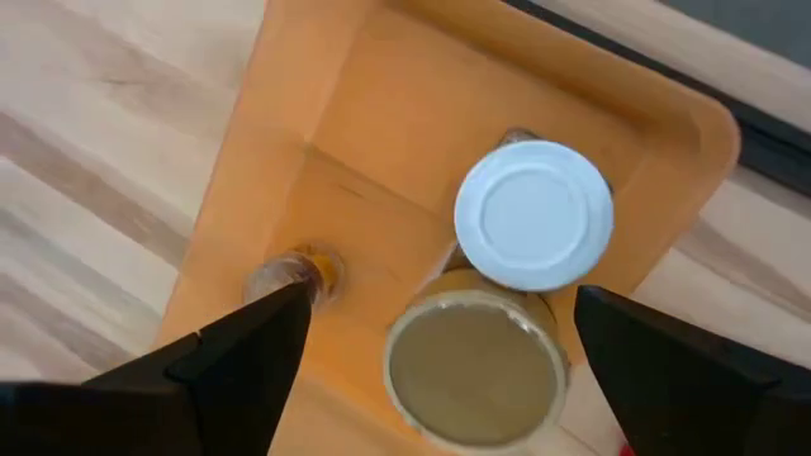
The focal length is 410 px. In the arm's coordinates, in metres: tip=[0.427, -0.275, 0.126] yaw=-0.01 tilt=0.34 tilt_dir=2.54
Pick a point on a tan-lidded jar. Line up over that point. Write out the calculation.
Tan-lidded jar: at (477, 365)
Spot straight below the gripper: (459, 276)
Offset right in the picture ≈ 0.006 m
Offset up in the picture ≈ -0.028 m
Picture right, in the arm's axes = (cos(yaw), sin(yaw)) = (cos(-0.01), sin(-0.01)) = (1.000, -0.010)
Picture up, in the arm's axes = (-sin(yaw), cos(yaw)) = (0.010, 1.000)
Move = offset right × picture right + offset up × picture up = 0.006 × (1.000, -0.010) + (-0.028) × (0.010, 1.000) = (0.006, -0.028) m
New position = tip + move = (0.427, -0.275) + (0.006, -0.028) = (0.433, -0.303) m
Distance to move = √(0.006² + (-0.028)²) = 0.029 m
Already lined up (within 0.02 m)? 0.029 ≥ 0.02, so no
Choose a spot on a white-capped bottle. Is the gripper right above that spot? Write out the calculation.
White-capped bottle: at (534, 217)
Spot straight below the gripper: (459, 276)
Offset right in the picture ≈ 0.021 m
Offset up in the picture ≈ 0.020 m
Picture right, in the arm's axes = (cos(yaw), sin(yaw)) = (cos(-0.01), sin(-0.01)) = (1.000, -0.010)
Picture up, in the arm's axes = (-sin(yaw), cos(yaw)) = (0.010, 1.000)
Move = offset right × picture right + offset up × picture up = 0.021 × (1.000, -0.010) + 0.020 × (0.010, 1.000) = (0.021, 0.020) m
New position = tip + move = (0.427, -0.275) + (0.021, 0.020) = (0.448, -0.255) m
Distance to move = √(0.021² + 0.020²) = 0.029 m
Lined up (within 0.02 m)? 0.029 ≥ 0.02, so no
